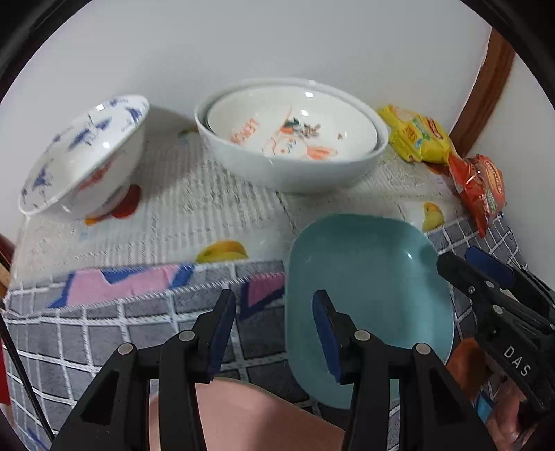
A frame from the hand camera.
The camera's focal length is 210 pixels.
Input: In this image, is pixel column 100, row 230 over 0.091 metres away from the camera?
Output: yes
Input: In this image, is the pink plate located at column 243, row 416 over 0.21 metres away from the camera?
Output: no
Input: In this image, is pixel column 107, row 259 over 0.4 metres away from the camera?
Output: no
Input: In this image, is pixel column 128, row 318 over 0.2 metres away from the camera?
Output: no
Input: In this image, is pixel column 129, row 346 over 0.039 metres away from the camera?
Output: yes
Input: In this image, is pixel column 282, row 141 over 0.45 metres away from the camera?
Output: no
